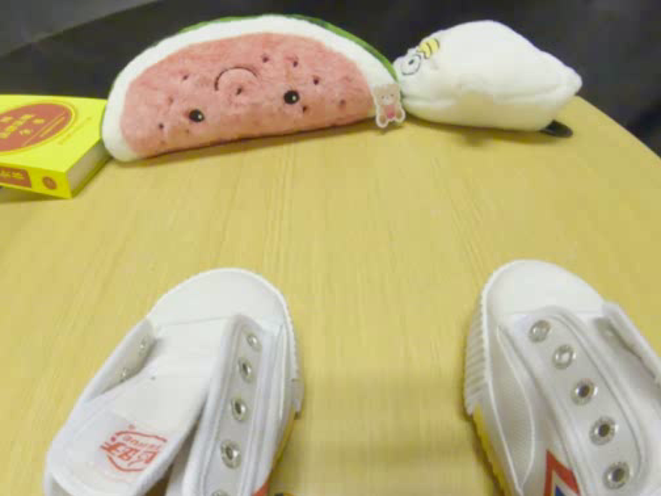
Tell me how far it is between the point at (x=255, y=265) and the wooden table at (x=378, y=226). Answer in centimeters. No need to be exact.
Answer:
9
Compute the depth of the wooden table at (x=378, y=226) in camera coordinates. Answer in centimeters. No need to be exact.
Answer:
30
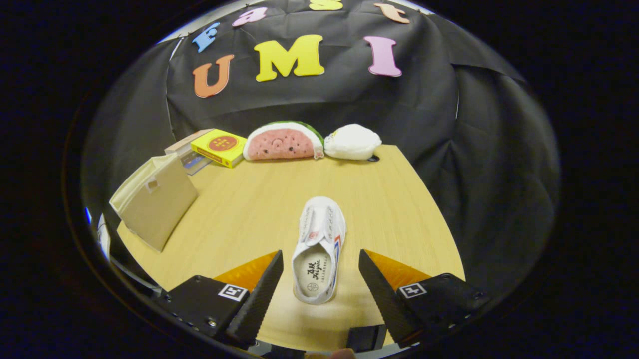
Tell me how far it is between the wooden table at (x=389, y=209) and the flat book at (x=188, y=155). Answer in centimeters. No need to be exact.
Answer:
81
Compute the depth of the flat book at (x=188, y=155) in camera coordinates. Answer in centimeters. No need to be exact.
Answer:
52
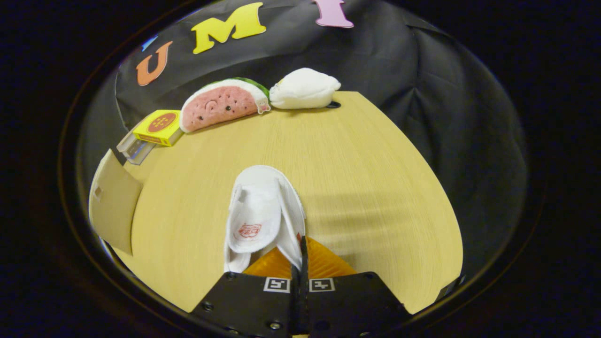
Tell me how far it is between the point at (x=404, y=165) and the counter at (x=375, y=188). Answer in centimeters. No need to be exact.
Answer:
9
Compute the depth of the counter at (x=375, y=188) in camera coordinates. Answer in centimeters. No need to be exact.
Answer:
20
